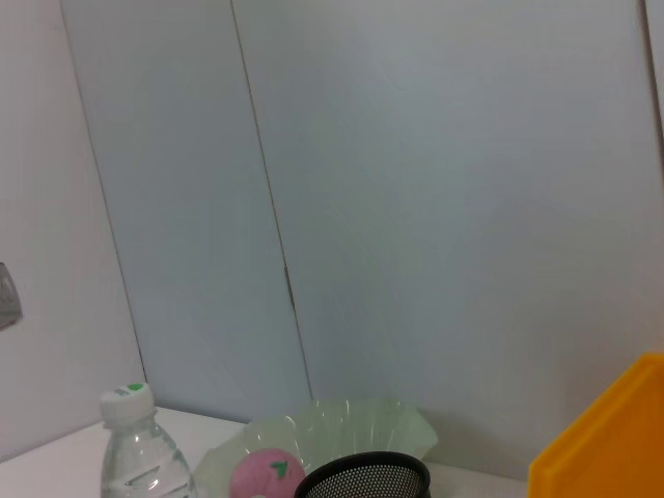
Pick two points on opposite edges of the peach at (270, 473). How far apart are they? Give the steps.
True span ≈ 6.3 cm
Endpoints: (232, 473), (304, 473)
Apparent span = 304 − 232 = 72 px
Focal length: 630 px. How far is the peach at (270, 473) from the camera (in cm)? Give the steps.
Depth = focal length × true span ÷ apparent span = 630 × 6.3 ÷ 72 = 55.1 cm
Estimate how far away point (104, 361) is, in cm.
95.9
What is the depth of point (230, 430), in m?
0.814
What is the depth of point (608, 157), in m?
0.439
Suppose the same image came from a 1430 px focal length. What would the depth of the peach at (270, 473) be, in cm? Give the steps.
Depth = focal length × true span ÷ apparent span = 1430 × 6.3 ÷ 72 = 125.1 cm
